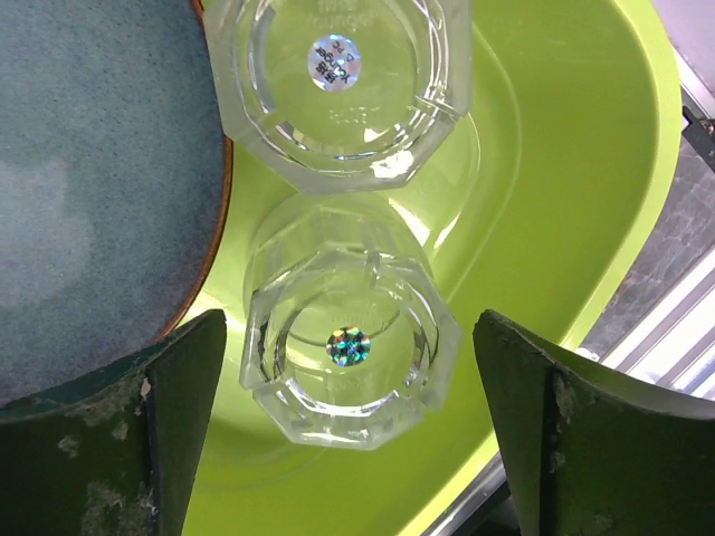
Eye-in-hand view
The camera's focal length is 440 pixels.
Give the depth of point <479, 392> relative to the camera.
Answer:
about 17.1 cm
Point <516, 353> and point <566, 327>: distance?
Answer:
about 5.0 cm
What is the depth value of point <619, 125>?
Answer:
about 14.0 cm
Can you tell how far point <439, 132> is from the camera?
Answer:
about 11.5 cm
